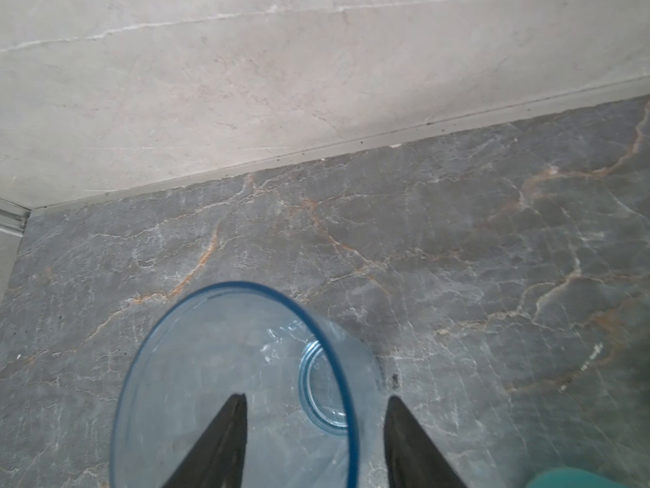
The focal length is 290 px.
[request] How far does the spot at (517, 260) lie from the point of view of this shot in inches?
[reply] 7.7
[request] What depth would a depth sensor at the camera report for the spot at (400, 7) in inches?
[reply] 6.8
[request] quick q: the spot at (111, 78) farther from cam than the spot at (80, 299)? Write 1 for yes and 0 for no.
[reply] 0
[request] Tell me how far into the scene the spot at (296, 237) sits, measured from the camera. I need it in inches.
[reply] 10.0
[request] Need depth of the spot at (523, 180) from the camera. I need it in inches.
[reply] 8.2
